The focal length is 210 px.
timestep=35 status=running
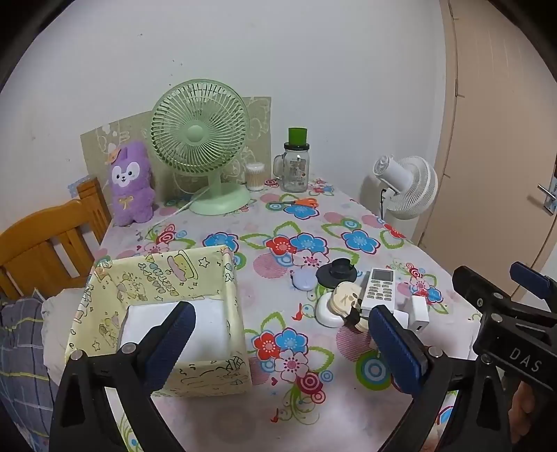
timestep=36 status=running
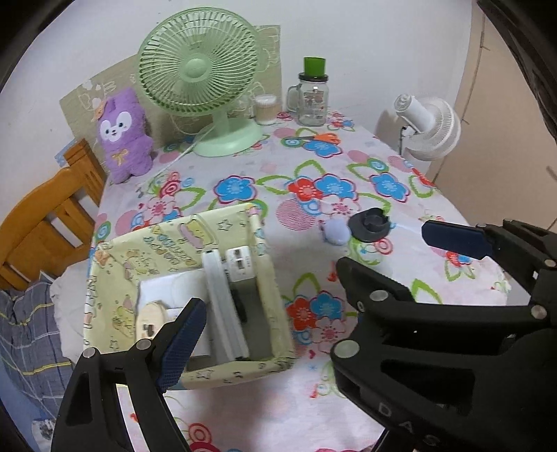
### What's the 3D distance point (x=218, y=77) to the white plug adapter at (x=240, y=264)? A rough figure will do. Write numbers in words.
Twelve inches.

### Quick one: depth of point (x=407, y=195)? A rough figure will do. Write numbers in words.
Fourteen inches.

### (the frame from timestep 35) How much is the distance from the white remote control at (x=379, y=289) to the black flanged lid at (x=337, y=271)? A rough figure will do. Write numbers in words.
Three inches.

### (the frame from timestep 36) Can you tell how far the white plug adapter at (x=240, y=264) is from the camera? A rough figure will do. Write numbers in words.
Nine inches.

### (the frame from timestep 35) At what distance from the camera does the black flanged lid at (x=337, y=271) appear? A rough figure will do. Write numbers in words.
Thirteen inches.

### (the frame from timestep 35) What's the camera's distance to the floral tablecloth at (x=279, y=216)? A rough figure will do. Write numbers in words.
Twenty inches.

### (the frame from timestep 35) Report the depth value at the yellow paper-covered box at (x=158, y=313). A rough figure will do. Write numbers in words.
Ten inches.

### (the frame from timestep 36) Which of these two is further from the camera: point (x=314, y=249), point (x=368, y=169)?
Point (x=368, y=169).

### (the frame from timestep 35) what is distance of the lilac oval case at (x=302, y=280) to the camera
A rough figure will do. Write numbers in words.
Thirteen inches.

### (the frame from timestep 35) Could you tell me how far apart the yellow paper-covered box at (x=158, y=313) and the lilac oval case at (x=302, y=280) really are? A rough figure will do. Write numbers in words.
Nine inches.

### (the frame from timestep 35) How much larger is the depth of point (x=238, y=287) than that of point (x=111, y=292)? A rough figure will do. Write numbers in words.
Four inches.

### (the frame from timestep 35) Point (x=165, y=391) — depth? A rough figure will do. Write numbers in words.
Six inches.

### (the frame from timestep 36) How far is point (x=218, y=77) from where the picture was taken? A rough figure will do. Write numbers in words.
Ten inches.

